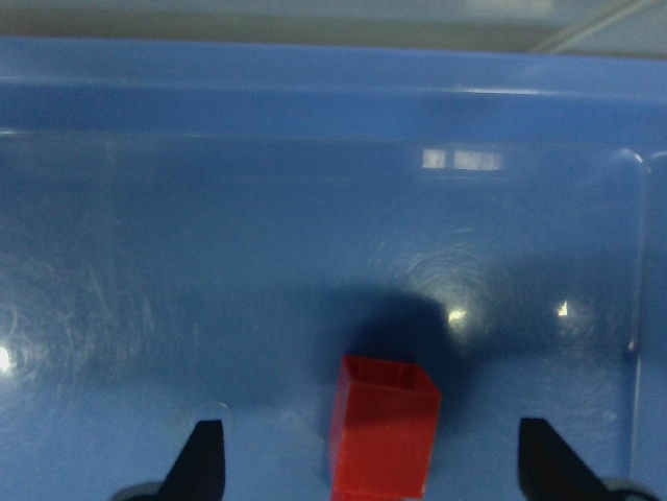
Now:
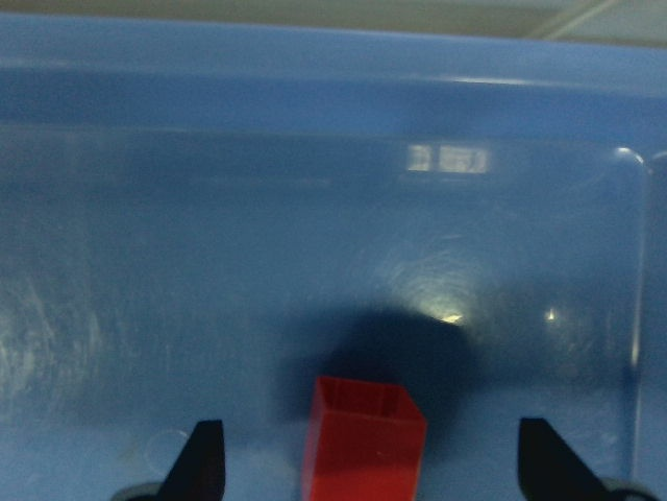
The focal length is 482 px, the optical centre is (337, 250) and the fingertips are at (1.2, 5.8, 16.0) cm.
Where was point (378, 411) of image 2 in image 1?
[398, 384]
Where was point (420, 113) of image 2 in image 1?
[431, 119]
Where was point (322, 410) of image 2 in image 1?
[348, 382]
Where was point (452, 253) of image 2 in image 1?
[465, 245]
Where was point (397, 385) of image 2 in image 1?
[414, 363]
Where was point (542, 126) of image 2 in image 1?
[546, 130]
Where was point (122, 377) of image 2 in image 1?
[171, 353]
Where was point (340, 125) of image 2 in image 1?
[360, 129]
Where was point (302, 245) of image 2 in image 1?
[327, 236]
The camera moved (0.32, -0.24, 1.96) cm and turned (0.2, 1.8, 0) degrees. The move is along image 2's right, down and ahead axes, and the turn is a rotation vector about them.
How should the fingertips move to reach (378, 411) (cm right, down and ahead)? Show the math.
Match in image 1: (398, 384)
Lens distortion: small
With the camera's turn undone = (398, 384) rotated by (-0.2, -1.8, 0) degrees = (383, 385)
Shift in y = 385 - 411 = -26 px
Pixels from centre = 385 - 250 = 135 px
Depth = (focal length * move down - pixels from centre * move ahead) / shift = (482 * (-0.24) - 135 * 1.96) / (-26) = (-115.68 - 264.6) / (-26) = -380.28 / (-26) = 14.6 cm
Right of the camera = (x - centre x) * depth / focal length = (378 - 337) * 14.6 / 482 = 1.2 cm
Down from the camera = (y - centre y) * depth / focal length = (411 - 250) * 14.6 / 482 = 4.9 cm
Offset = (right, down, depth) - fingertips = (1.2, 4.9, 14.6) - (1.2, 5.8, 16.0) = (0.0, -0.9, -1.4) cm
Between the fingers? maybe
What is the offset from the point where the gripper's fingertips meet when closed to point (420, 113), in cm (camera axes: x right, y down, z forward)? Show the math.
Match in image 1: (431, 119)
Lens distortion: small
With the camera's turn undone = (431, 119) rotated by (-0.2, -1.8, 0) degrees = (415, 122)
Shift in y = 122 - 113 = 9 px, too small to triangulate
Depth: about 15.2 cm
Right of the camera = (x - centre x) * depth / focal length = (420 - 337) * 15.2 / 482 = 2.6 cm
Down from the camera = (y - centre y) * depth / focal length = (113 - 250) * 15.2 / 482 = -4.3 cm
Offset = (right, down, depth) - fingertips = (2.6, -4.3, 15.2) - (1.2, 5.8, 16.0) = (1.4, -10.1, -0.8) cm
Between the fingers? no
